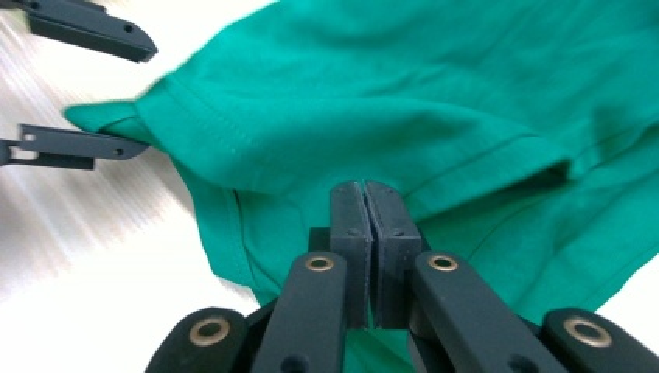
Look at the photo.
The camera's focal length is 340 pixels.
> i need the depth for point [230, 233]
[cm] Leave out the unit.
15.0
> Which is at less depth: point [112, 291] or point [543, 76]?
point [112, 291]
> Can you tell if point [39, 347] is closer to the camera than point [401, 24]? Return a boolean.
True
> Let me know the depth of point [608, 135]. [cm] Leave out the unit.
15.6
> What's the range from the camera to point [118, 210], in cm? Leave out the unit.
15.8
